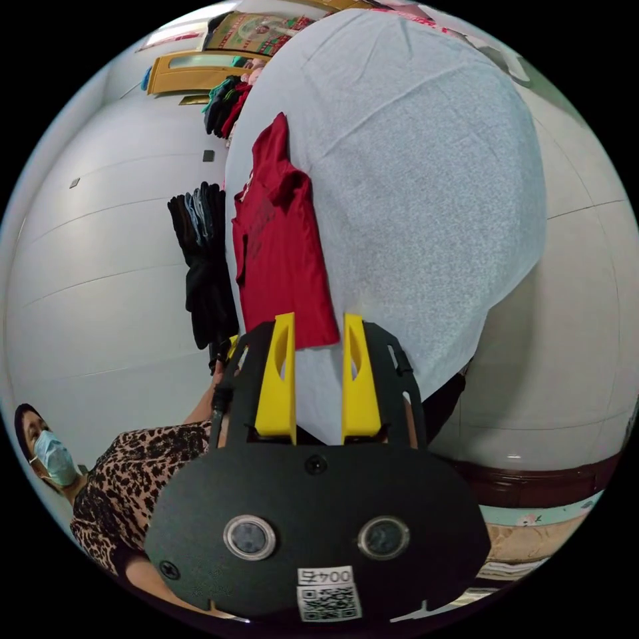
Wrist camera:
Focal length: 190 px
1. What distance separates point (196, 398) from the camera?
Roughly 34.0 inches.
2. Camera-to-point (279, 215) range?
Roughly 10.5 inches.
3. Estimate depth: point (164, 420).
Roughly 29.2 inches.
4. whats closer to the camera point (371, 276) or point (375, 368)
Point (375, 368).
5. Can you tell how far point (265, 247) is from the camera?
Roughly 12.9 inches.
